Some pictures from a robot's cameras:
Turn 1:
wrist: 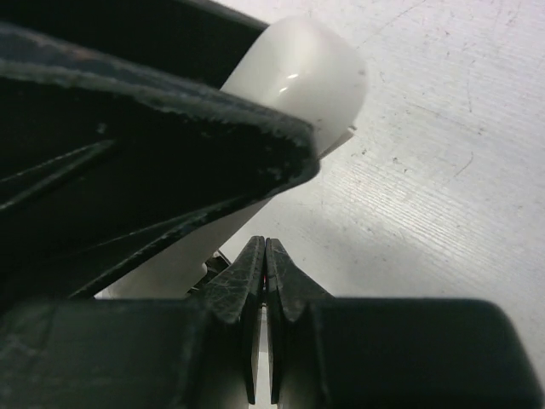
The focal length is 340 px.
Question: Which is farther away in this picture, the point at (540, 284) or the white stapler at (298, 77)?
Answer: the point at (540, 284)

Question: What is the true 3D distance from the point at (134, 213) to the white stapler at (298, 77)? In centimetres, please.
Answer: approx. 4.1 cm

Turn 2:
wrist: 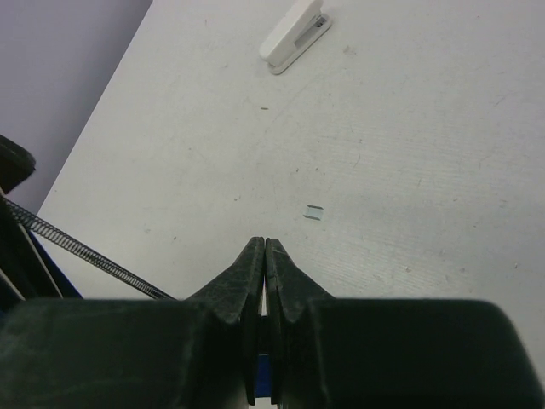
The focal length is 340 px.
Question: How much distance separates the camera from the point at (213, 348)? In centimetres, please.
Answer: approx. 3.9 cm

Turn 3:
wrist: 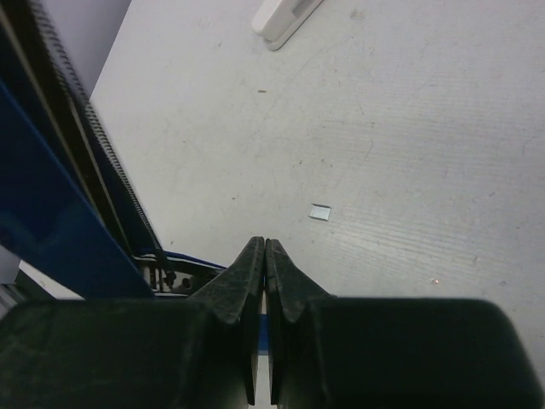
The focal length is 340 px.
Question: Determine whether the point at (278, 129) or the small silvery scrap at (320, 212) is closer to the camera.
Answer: the small silvery scrap at (320, 212)

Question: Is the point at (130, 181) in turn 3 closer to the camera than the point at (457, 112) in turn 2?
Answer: no

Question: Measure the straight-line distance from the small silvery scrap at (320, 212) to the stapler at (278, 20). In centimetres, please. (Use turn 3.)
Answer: approx. 22.5 cm

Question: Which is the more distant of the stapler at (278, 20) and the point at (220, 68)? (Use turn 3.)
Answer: the point at (220, 68)

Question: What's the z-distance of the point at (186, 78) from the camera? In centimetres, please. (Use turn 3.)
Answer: approx. 47.6 cm

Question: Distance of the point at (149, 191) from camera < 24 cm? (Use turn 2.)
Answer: no

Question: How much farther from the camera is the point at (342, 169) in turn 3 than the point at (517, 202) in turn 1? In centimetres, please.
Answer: 10.8 cm

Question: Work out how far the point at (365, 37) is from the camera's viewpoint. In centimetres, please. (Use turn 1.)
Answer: approx. 27.5 cm

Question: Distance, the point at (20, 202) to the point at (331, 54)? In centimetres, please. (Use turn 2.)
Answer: approx. 60.9 cm

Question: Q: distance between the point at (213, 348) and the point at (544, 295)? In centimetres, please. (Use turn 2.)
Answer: approx. 30.7 cm

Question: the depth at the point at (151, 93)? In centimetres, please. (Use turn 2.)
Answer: approx. 57.9 cm

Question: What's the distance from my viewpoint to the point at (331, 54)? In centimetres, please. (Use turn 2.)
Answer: approx. 43.2 cm

